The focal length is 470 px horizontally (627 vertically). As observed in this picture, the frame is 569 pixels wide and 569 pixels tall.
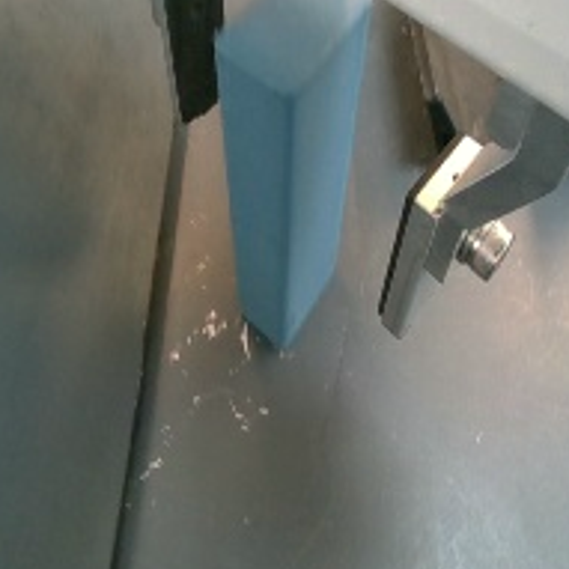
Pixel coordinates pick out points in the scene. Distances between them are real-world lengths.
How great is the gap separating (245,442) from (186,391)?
0.029 meters

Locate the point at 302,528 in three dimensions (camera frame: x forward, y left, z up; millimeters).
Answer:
(166, -6, -65)

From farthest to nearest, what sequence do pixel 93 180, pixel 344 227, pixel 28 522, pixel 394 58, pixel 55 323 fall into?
pixel 394 58
pixel 344 227
pixel 93 180
pixel 55 323
pixel 28 522

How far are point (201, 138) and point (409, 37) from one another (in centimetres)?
13.8

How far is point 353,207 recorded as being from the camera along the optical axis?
22.7 centimetres

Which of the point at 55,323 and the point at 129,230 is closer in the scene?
the point at 55,323

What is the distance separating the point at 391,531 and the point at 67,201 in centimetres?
15.1

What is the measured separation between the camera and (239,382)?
18.8cm

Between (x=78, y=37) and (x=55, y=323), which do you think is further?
(x=78, y=37)

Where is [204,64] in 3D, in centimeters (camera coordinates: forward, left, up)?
(15.2, 2.7, 5.5)

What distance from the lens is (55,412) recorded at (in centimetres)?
15.0

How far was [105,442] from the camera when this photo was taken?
160 mm

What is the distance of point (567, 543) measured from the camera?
0.166 meters

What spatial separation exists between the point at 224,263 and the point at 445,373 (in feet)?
0.332

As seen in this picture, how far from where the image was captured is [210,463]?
6.88 inches

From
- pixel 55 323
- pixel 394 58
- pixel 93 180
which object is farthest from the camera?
pixel 394 58

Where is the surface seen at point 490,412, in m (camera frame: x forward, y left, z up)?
(0.185, -0.081, -0.038)

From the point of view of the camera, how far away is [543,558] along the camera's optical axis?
0.537 ft

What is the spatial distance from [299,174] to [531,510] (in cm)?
12.6

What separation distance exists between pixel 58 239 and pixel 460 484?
0.163 m

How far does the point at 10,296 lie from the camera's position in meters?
0.149

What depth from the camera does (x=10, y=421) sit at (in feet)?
0.456

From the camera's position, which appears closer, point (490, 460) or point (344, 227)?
point (490, 460)
